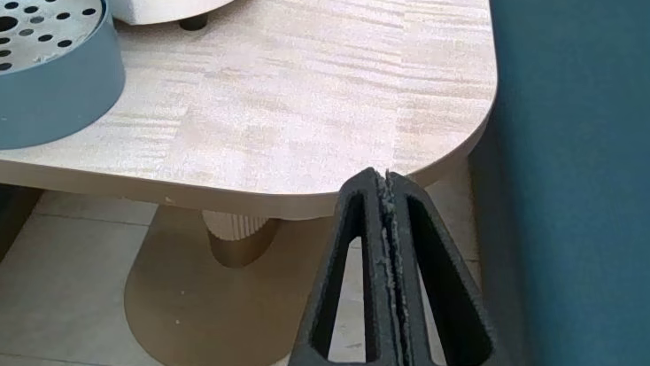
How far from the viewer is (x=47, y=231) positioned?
1.181 metres

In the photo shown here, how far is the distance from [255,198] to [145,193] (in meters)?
0.064

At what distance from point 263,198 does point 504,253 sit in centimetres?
55.5

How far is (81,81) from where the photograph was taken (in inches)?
13.33

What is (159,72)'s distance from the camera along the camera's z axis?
39.2cm

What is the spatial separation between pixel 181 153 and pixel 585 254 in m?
0.539

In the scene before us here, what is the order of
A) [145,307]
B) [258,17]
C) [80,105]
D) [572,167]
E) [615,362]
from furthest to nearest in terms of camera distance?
[145,307]
[572,167]
[615,362]
[258,17]
[80,105]

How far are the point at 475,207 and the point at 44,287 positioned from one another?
2.673 ft

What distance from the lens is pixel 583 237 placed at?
704 millimetres

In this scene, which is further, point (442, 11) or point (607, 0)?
point (607, 0)

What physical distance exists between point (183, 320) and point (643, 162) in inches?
31.16

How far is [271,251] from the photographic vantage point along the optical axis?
1147mm

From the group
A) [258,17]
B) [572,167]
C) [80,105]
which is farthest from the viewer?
[572,167]

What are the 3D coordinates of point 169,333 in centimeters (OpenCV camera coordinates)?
(-27.7, 27.0, 102.0)

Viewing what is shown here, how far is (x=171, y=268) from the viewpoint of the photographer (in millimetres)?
1114

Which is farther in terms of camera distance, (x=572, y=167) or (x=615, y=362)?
(x=572, y=167)

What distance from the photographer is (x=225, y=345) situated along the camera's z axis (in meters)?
1.005

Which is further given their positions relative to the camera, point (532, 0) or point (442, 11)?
point (532, 0)

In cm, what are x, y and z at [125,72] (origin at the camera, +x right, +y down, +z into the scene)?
(-13.3, -7.4, 39.1)

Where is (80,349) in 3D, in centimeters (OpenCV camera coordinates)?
(-43.1, 29.4, 100.3)

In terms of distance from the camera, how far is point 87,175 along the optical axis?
0.327m

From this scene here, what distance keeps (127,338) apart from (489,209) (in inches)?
26.21

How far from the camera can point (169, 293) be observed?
1.076 m
